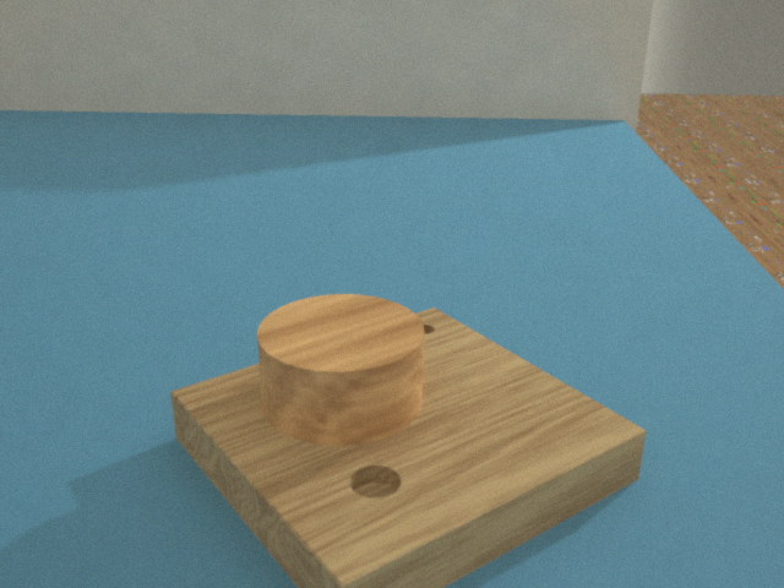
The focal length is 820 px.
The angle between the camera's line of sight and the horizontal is 25 degrees.
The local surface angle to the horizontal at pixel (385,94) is 90 degrees.
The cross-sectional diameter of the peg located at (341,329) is 5 cm.
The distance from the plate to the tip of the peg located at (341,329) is 3 cm.
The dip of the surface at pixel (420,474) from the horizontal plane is 0 degrees.
